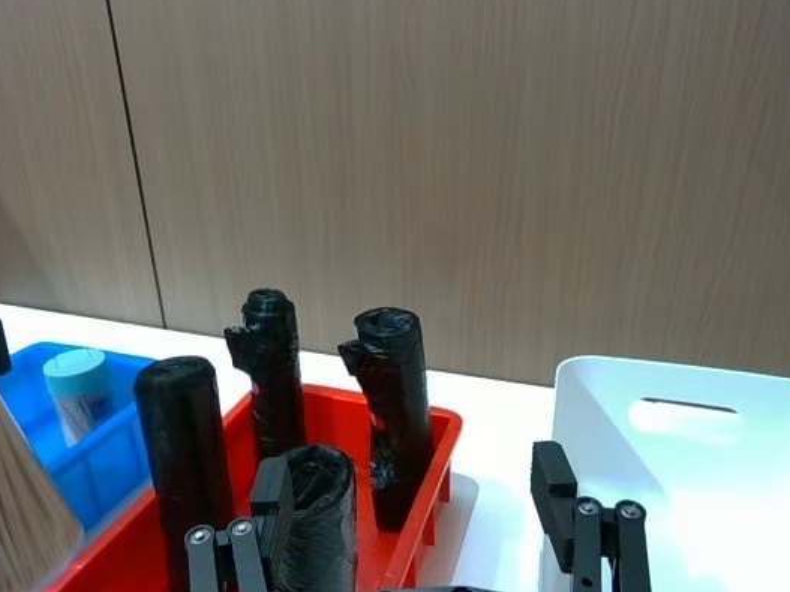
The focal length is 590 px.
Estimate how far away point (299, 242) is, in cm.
65.4
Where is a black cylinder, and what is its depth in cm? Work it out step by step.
Pixel: (179, 405)
Opposite edges: (154, 483), (228, 472)
Size in the image = √((228 − 154)² + (483 − 472)²) = 75 px
Actual size ≈ 4.2 cm
Distance from the camera = focal length × actual size / size in the image = 590 × 4.2 / 75 = 33.0 cm
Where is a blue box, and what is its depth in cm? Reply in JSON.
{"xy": [95, 472], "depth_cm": 43.0}
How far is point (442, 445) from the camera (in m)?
0.420
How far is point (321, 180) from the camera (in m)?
0.620
